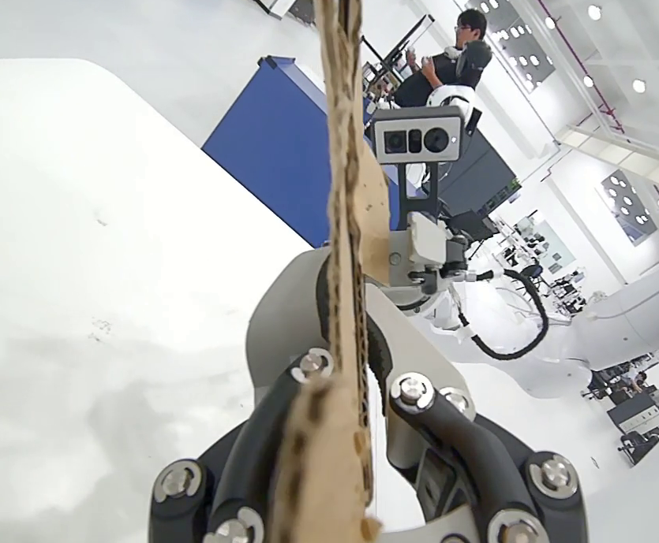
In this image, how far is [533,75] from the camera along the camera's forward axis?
6502 millimetres

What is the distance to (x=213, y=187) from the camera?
61.9 cm

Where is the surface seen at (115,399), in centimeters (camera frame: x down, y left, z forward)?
(10.0, 16.8, 30.7)

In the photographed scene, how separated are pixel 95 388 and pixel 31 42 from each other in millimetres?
2363

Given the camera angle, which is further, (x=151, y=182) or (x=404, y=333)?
(x=151, y=182)

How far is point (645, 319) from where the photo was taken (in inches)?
15.90

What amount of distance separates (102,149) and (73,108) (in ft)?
0.24

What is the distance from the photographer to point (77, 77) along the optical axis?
560 millimetres

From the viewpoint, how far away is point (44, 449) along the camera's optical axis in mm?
253

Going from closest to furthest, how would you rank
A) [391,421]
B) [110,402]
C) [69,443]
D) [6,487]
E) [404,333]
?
[391,421]
[404,333]
[6,487]
[69,443]
[110,402]

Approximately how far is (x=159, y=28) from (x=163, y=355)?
3.60m

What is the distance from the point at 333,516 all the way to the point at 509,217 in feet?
23.69

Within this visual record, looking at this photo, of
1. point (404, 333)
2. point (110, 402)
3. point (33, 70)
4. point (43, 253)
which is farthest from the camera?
point (33, 70)

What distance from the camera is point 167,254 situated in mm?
455

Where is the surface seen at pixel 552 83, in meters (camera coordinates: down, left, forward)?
(-3.466, -4.035, 6.487)

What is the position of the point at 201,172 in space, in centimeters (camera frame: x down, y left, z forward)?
(-15.6, 20.0, 62.4)

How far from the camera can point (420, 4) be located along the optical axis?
6.76 meters

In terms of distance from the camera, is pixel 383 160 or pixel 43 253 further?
pixel 43 253

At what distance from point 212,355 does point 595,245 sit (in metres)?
7.52

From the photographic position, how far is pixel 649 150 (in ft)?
19.86

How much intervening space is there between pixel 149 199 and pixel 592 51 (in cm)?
846.1

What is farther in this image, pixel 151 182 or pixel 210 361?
pixel 151 182

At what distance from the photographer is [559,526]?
60mm
